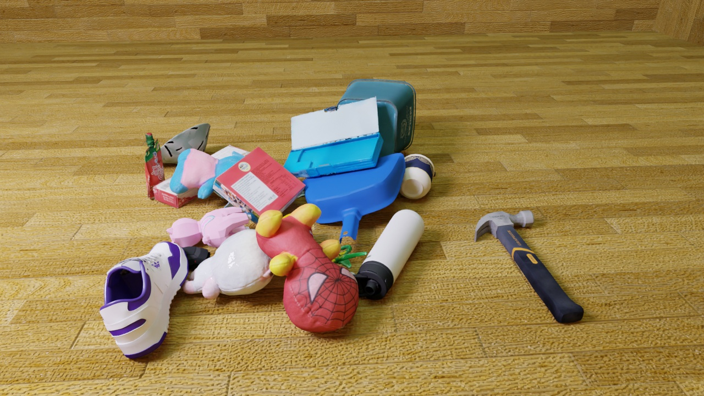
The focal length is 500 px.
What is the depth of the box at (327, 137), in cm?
118.2
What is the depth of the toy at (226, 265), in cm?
87.5
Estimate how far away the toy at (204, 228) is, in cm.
98.7
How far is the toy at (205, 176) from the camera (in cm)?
116.9
